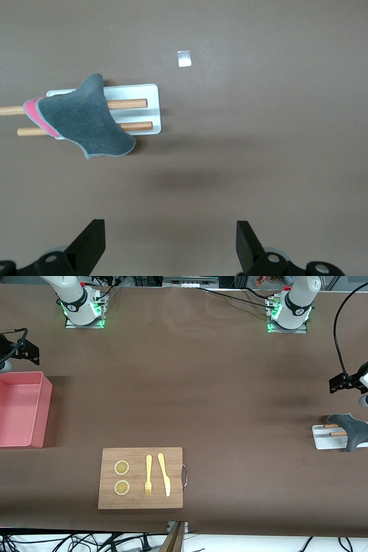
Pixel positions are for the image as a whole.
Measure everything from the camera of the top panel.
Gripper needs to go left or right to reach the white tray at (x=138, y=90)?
Left.
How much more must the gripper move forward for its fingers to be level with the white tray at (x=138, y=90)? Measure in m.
0.322 meters.
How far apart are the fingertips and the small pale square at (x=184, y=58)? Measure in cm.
37.5 centimeters.
